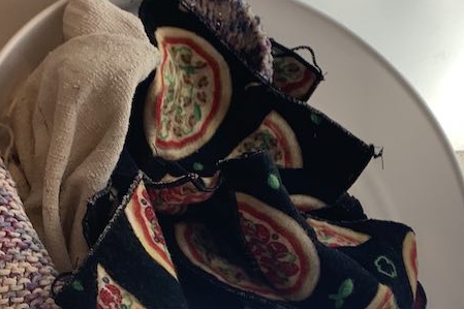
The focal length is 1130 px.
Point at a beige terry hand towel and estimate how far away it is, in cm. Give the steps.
Position in the image: (76, 120)
Edges: (56, 267), (107, 2)
Size in pixels = √((107 − 56)² + (267 − 2)²) = 270 px
True size ≈ 14.2 cm
Depth = focal length × true size ÷ size in pixels = 1130 × 14.2 ÷ 270 = 59.4 cm
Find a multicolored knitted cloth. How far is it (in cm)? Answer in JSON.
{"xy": [3, 298], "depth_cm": 53.0}
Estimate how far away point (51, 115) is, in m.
0.605
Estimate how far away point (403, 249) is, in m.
0.624
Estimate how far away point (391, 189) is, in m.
0.722
